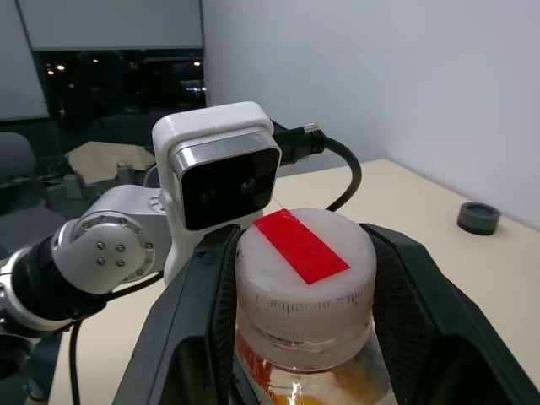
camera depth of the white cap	8 centimeters
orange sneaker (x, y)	not in this picture
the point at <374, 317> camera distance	8 centimeters
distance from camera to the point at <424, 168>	74 centimeters
